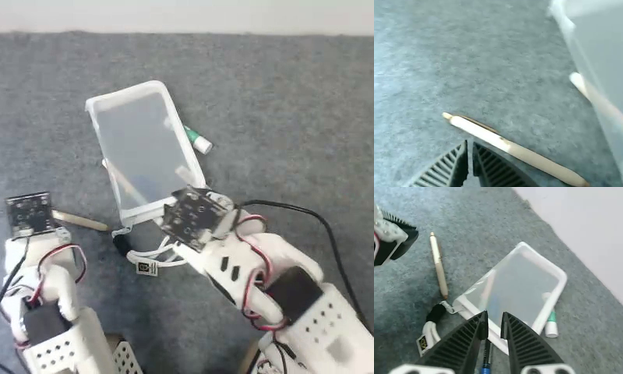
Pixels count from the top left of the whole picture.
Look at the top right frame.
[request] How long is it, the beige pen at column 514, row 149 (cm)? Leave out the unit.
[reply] 13.6
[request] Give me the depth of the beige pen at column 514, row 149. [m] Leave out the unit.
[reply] 0.172
